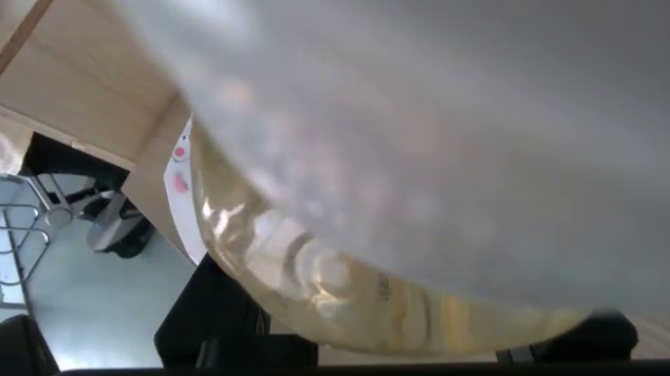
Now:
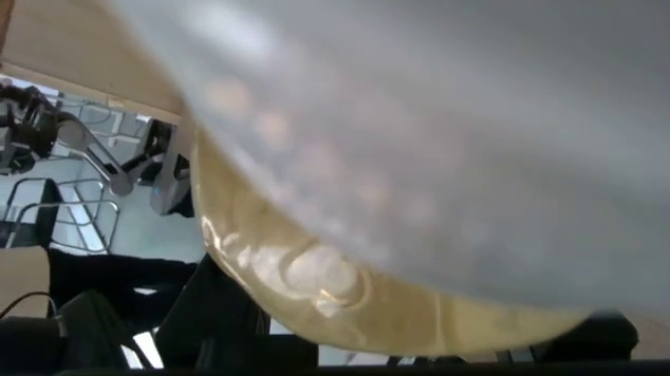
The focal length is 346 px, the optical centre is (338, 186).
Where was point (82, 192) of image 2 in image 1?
[12, 218]
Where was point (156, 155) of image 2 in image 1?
[106, 191]
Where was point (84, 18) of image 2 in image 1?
[69, 76]
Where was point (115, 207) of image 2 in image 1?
[46, 238]
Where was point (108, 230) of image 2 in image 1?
[30, 262]
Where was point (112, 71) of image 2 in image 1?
[83, 119]
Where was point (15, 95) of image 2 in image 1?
out of view
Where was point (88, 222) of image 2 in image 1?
[9, 250]
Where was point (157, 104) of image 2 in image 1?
[117, 150]
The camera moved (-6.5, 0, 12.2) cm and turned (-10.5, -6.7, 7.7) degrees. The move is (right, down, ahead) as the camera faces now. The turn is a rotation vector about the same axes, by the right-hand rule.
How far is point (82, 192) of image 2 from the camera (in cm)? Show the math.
Match in image 1: (12, 218)
Lens distortion: small
Without the rotation = (12, 218) rotated by (10.5, 6.7, -7.7) degrees = (86, 191)
Parallax in x = 86 - 82 = 4 px, too small to triangulate
Estimated depth ≈ 281.1 cm
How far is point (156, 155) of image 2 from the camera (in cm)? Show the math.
Match in image 1: (106, 191)
Lens distortion: small
Without the rotation = (106, 191) rotated by (10.5, 6.7, -7.7) degrees = (158, 156)
Parallax in x = 158 - 156 = 2 px, too small to triangulate
Estimated depth ≈ 183.0 cm
